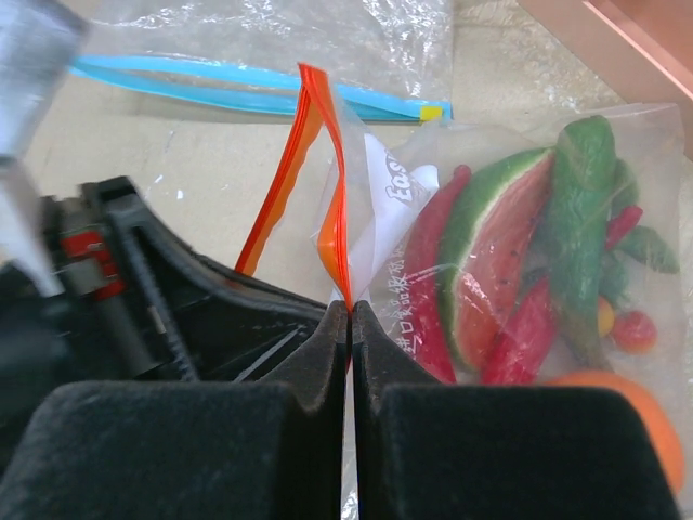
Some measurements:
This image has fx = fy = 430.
The watermelon slice at (492, 222) — real length? Round it. Spell it out. -> Twelve centimetres
Please give distance of the orange zip strip at (287, 170) from the watermelon slice at (492, 222). Round it. Spell it out. -> Twelve centimetres
Would you say the watermelon slice at (492, 222) or the orange zip strip is farther from the camera? -> The watermelon slice
